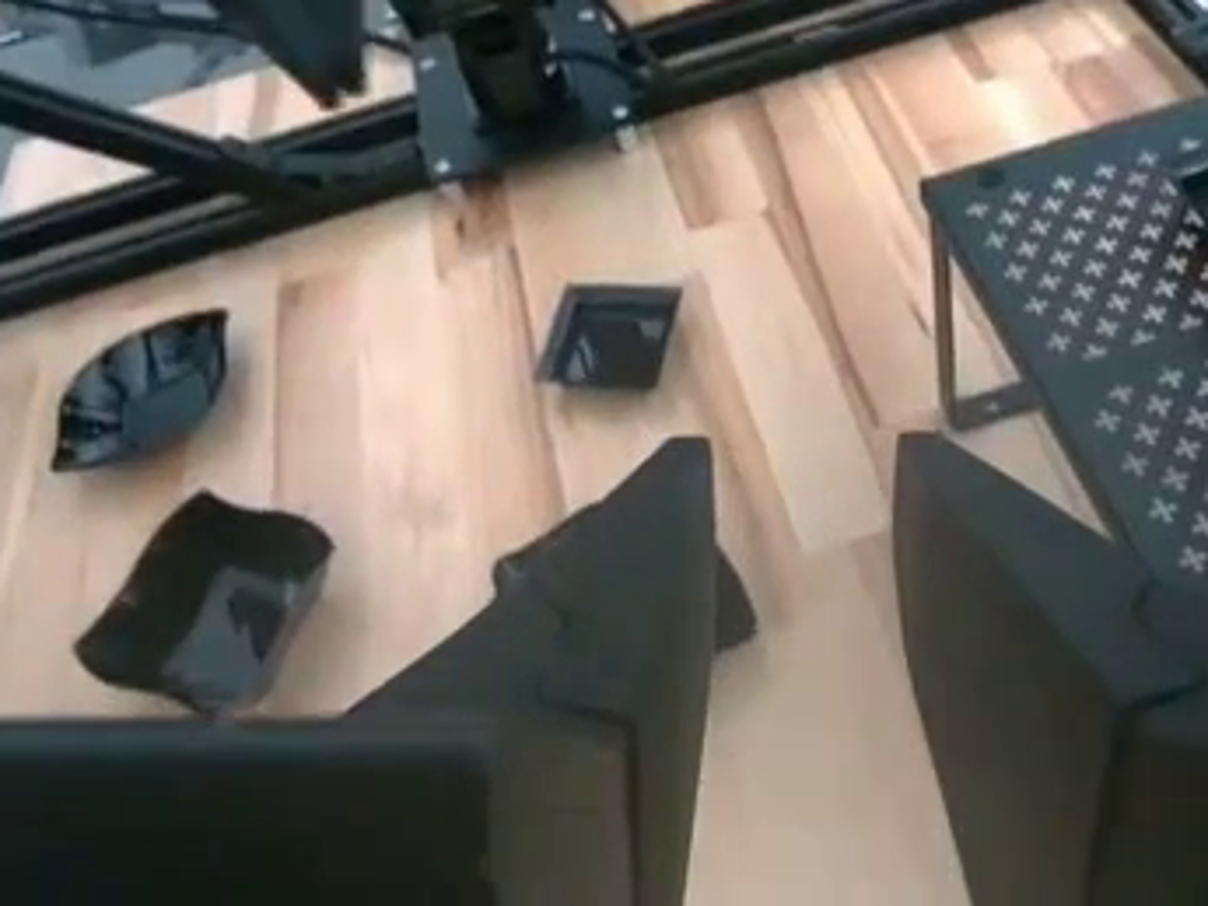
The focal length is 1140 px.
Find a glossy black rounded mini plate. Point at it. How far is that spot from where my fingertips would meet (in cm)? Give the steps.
Where the fingertips would meet: pixel (811, 479), depth ≈ 10.9 cm
Glossy black rounded mini plate: pixel (138, 400), depth ≈ 56.8 cm
Ahead = object depth − fingertip depth = 56.8 − 10.9 = 45.9 cm
Right of the fingertips ≈ -29.4 cm
Down from the fingertips ≈ 3.9 cm
Straight-line distance = √(ahead² + right² + down²) = √(45.9² + (-29.4)² + 3.9²) = 54.6 cm
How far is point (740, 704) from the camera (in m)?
0.432
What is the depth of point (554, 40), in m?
0.674
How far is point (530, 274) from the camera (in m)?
0.610
